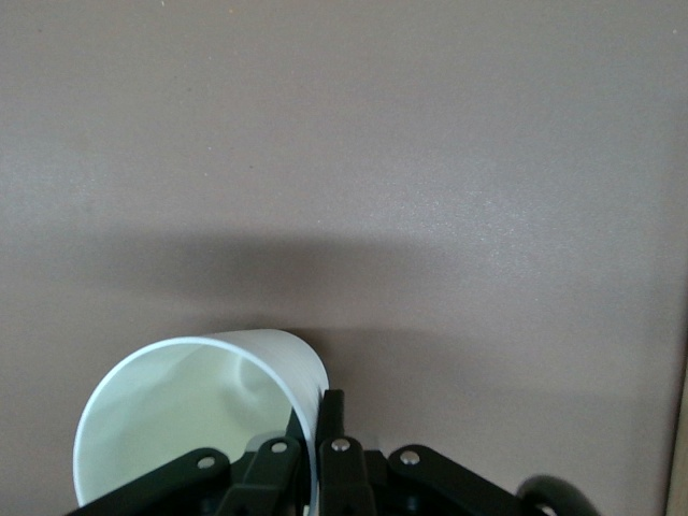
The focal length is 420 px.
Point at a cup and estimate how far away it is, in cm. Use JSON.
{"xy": [183, 395], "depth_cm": 16.8}
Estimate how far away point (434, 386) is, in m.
0.197
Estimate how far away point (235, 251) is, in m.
0.202
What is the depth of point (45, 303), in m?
0.211
